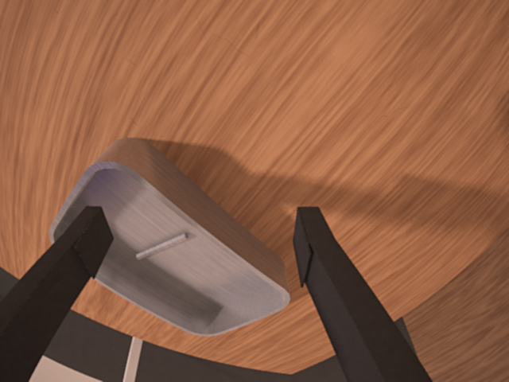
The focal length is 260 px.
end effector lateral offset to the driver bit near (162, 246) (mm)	left: 37
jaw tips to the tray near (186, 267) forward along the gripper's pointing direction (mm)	45
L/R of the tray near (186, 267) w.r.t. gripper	left
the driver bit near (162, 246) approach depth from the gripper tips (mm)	41
